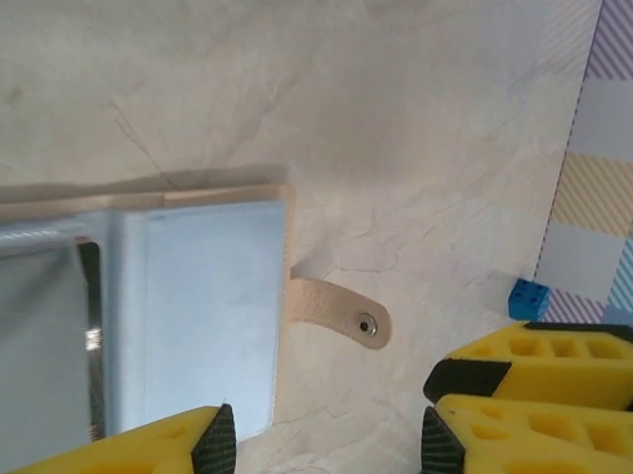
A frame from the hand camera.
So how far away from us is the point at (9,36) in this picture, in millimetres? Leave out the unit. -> 112
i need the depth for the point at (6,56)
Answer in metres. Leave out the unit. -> 0.112
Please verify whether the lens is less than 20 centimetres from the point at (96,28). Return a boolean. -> True
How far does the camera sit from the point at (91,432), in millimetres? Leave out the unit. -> 156
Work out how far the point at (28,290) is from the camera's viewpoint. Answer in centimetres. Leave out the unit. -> 13.0
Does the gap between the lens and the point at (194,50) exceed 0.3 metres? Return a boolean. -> False
